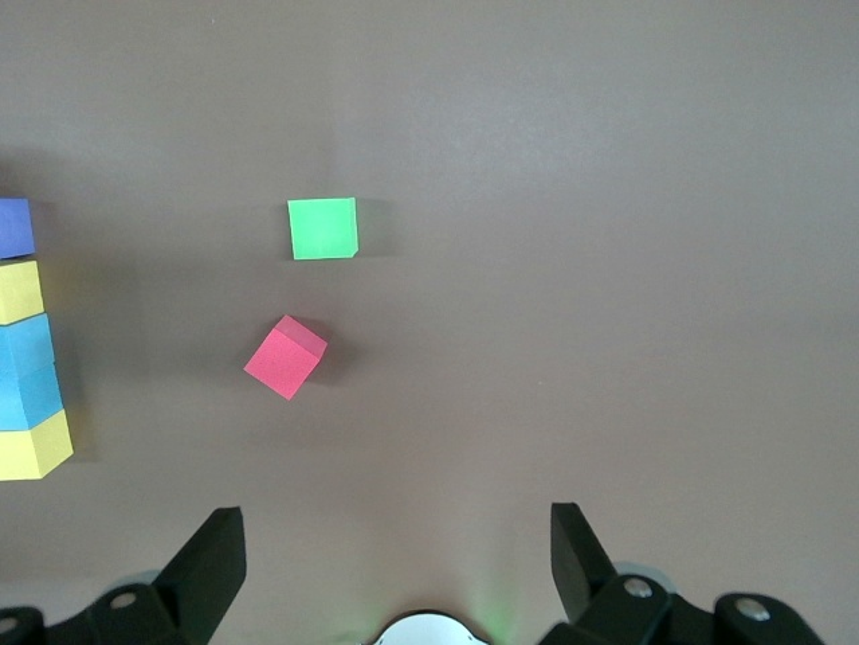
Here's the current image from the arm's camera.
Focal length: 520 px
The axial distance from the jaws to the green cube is 38.0 cm.
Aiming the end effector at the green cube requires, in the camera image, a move up.
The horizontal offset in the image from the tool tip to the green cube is 9.6 cm to the left.
